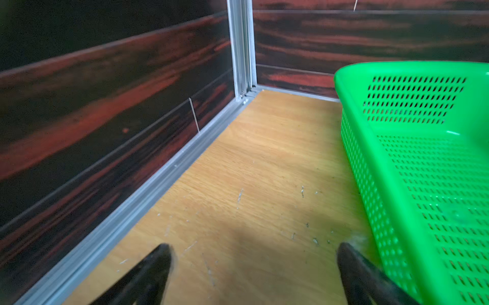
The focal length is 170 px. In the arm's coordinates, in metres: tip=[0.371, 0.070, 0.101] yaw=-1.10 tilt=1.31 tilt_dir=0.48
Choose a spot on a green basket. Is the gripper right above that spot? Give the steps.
Green basket: at (415, 120)
Spot straight below the gripper: (253, 292)
Offset right in the image ≈ 0.262 m
Offset up in the image ≈ 0.202 m
Image right, in the arm's axes = (cos(yaw), sin(yaw)) = (cos(-1.10), sin(-1.10)) = (0.454, -0.891)
Image up, in the arm's axes = (-sin(yaw), cos(yaw)) = (0.891, 0.454)
Move = offset right * image right + offset up * image up = 0.262 * (0.454, -0.891) + 0.202 * (0.891, 0.454) = (0.299, -0.142) m
New position = tip + move = (0.371, 0.070) + (0.299, -0.142) = (0.670, -0.072) m
Length of the move = sqrt(0.299^2 + (-0.142)^2) = 0.331 m
Lined up (within 0.02 m)? 0.331 >= 0.02, so no
